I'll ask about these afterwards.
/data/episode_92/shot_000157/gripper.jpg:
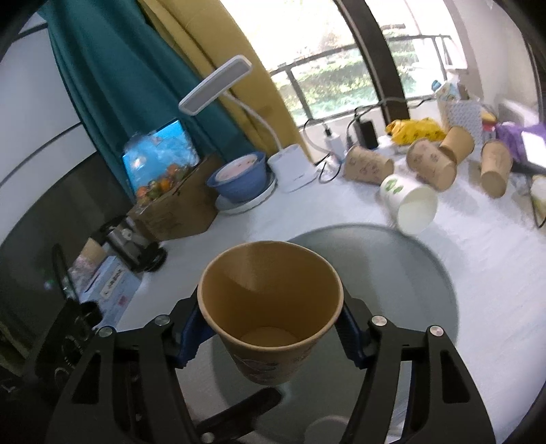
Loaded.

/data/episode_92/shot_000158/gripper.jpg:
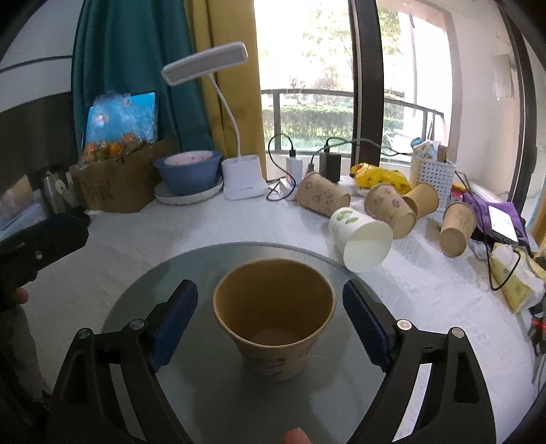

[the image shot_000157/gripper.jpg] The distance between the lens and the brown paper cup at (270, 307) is 14.4 centimeters.
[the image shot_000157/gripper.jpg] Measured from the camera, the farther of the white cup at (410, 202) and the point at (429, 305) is the white cup at (410, 202).
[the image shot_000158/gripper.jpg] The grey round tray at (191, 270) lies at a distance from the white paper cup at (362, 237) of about 21.6 centimeters.
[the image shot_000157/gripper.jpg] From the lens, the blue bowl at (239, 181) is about 47.0 centimeters away.
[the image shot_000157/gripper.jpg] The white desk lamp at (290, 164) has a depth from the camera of 49.8 centimeters.
